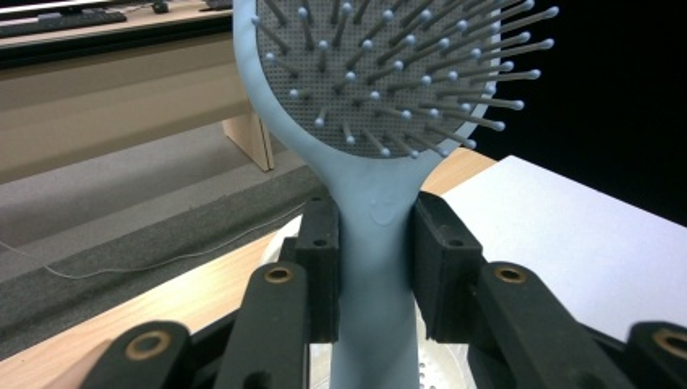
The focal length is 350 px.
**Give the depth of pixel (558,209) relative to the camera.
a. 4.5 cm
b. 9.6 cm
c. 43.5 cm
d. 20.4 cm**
c

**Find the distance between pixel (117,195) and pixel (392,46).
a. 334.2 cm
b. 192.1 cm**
b

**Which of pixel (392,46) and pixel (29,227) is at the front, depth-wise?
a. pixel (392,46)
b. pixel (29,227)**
a

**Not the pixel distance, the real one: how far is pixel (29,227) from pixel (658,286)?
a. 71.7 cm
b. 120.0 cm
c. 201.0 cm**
c

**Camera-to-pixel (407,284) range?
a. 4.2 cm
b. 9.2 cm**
b

